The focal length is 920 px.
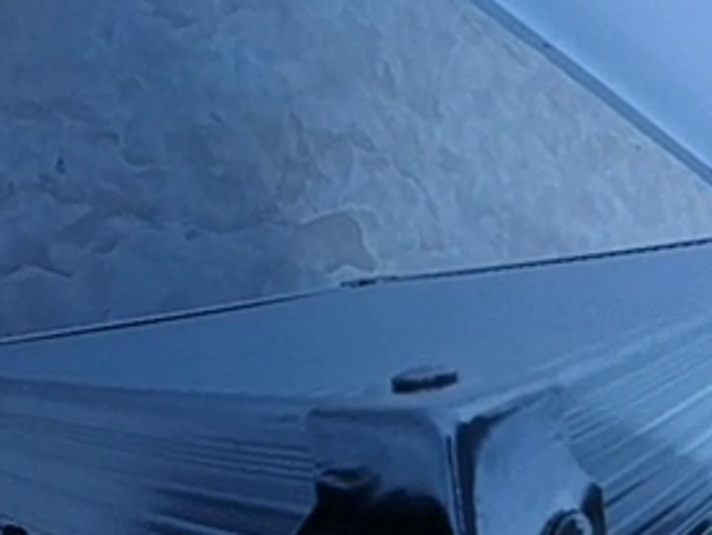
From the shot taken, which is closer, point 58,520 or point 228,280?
point 58,520

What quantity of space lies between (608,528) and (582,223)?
0.491 meters

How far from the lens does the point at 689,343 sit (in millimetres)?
95

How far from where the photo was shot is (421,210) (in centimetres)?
45.3

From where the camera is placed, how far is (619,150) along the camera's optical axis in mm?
616

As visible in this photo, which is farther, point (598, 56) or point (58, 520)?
point (598, 56)

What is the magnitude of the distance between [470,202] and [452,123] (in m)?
0.045

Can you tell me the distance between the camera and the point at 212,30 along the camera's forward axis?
1.271 feet

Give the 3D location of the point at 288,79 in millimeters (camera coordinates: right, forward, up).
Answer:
(-31, 412, 85)

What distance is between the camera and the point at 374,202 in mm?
431

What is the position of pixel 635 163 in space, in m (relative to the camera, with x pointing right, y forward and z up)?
(0.197, 0.627, 0.070)

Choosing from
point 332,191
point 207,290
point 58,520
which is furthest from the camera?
point 332,191

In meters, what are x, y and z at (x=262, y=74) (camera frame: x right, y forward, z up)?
(-0.042, 0.402, 0.085)

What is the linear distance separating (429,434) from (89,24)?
31.6 centimetres

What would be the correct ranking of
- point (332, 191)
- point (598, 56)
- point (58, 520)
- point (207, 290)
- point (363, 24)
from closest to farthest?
point (58, 520)
point (207, 290)
point (332, 191)
point (363, 24)
point (598, 56)

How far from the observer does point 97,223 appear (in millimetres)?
326

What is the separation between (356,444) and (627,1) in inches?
22.21

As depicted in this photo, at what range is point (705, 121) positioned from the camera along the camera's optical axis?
692 millimetres

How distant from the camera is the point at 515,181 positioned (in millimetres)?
516

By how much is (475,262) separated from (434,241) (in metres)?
0.032

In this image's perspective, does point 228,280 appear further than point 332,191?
No

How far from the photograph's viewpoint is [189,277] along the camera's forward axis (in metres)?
0.348

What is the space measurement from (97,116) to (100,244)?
50 mm
